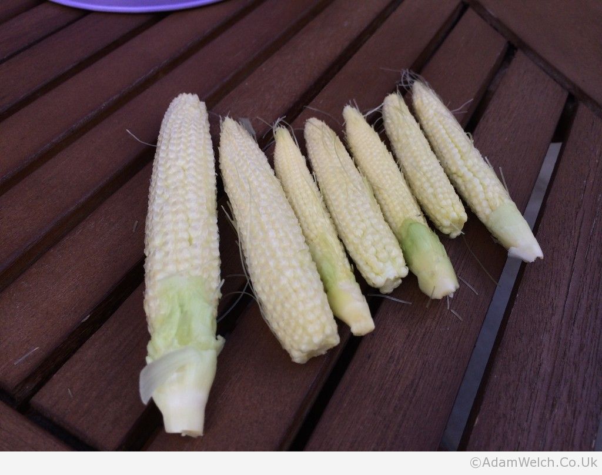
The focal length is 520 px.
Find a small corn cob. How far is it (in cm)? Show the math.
Pixel: (181, 270)
Endpoints: (179, 431), (186, 94)
Apparent span = √((186 − 179)² + (431 − 94)²) = 337 px
Physical span ≈ 12.5 cm
Depth = focal length × physical span / apparent span = 520 × 12.5 / 337 = 19.3 cm
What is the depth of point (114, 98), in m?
0.28
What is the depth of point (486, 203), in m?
0.23
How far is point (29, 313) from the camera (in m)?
0.21
